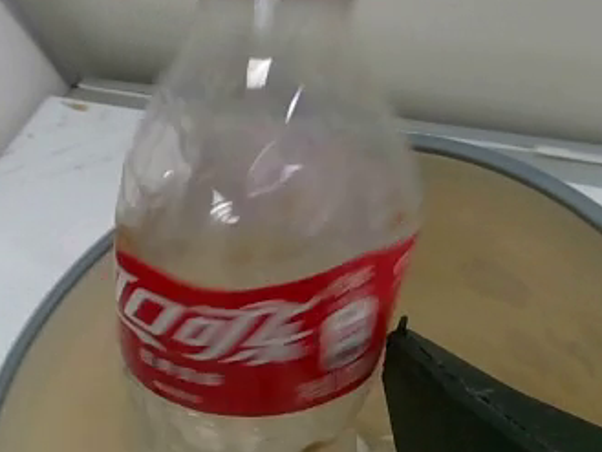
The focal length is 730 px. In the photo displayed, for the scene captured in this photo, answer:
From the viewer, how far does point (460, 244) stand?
30.5cm

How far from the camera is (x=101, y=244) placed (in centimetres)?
29.0

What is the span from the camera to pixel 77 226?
26.19 inches

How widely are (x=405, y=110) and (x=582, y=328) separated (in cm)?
39.6

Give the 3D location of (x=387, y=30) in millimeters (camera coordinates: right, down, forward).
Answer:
(65, -153, 587)

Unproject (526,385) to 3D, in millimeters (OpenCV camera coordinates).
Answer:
(105, 76, 357)

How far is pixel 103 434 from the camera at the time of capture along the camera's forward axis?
11.67 inches

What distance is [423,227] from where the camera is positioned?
30.7 cm

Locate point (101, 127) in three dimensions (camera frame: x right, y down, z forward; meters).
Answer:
(-0.209, -0.104, 0.744)

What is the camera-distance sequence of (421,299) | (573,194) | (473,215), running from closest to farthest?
1. (573,194)
2. (473,215)
3. (421,299)

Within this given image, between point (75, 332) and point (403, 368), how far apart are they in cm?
18.7

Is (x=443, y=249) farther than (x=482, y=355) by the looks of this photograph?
No

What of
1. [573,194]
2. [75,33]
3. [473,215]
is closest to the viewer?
[573,194]

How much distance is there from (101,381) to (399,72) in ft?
1.338

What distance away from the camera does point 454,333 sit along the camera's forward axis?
360mm

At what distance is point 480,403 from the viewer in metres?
0.105

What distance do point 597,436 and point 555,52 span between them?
485mm

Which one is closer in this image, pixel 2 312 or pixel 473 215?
pixel 473 215

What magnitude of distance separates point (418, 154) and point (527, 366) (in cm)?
12.7

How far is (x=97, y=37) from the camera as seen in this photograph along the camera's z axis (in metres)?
0.781

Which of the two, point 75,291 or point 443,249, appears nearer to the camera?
point 75,291

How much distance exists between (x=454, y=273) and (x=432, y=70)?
12.37 inches

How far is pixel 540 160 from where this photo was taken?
57.1cm
